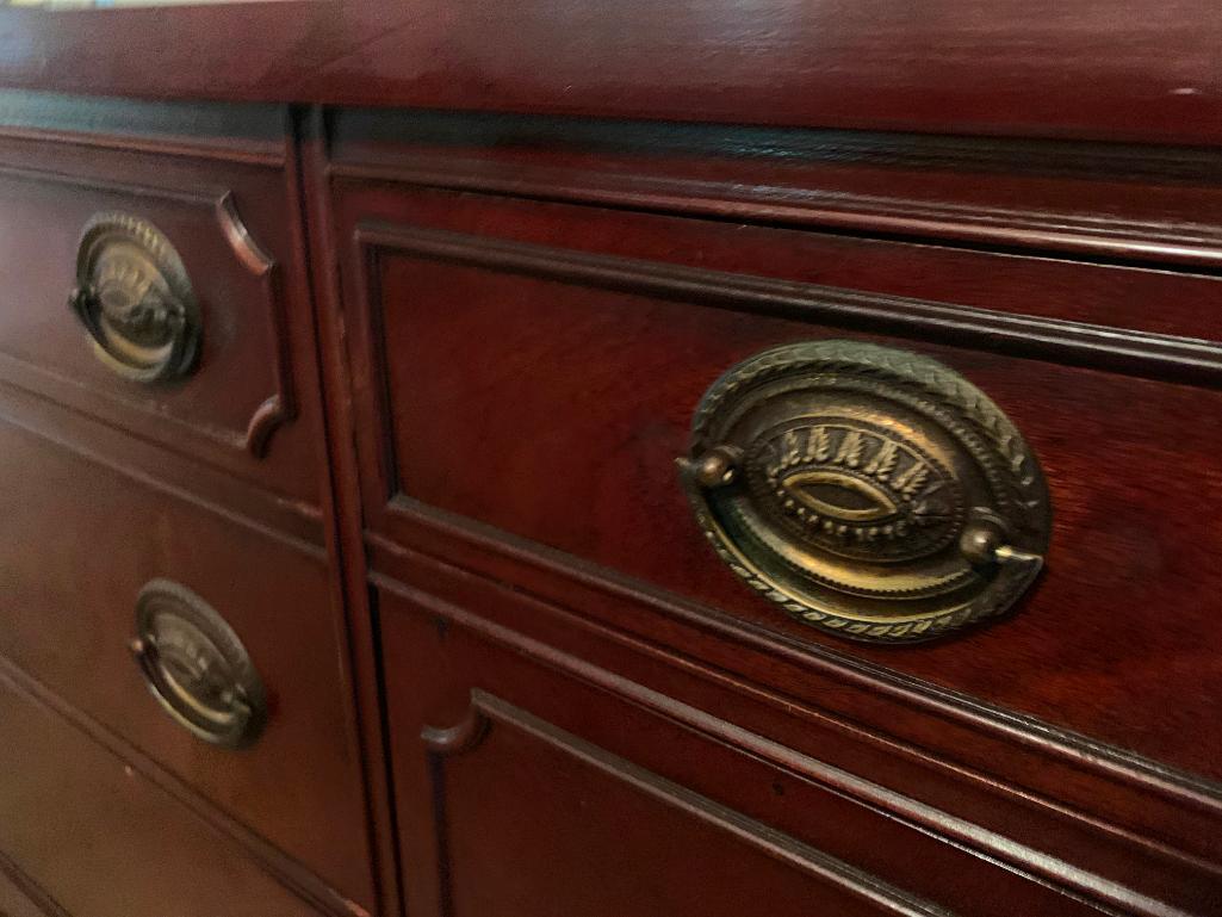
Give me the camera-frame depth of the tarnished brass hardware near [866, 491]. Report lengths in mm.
About 252 millimetres.
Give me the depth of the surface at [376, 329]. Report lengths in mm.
About 314 millimetres.
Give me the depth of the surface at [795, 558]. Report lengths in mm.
About 269 millimetres.
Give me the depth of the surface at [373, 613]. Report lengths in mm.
About 354 millimetres.
